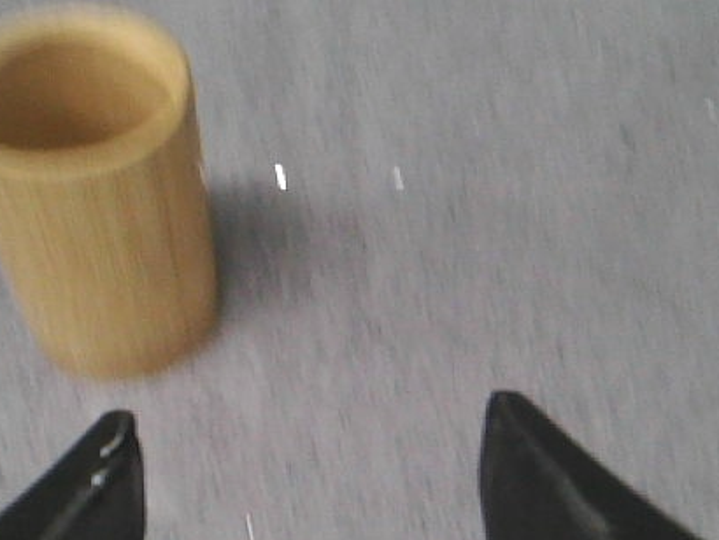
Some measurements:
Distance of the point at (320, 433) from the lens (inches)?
Roughly 13.2 inches
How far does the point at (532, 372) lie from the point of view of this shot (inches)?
Roughly 14.2 inches
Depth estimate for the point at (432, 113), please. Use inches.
Roughly 18.2 inches
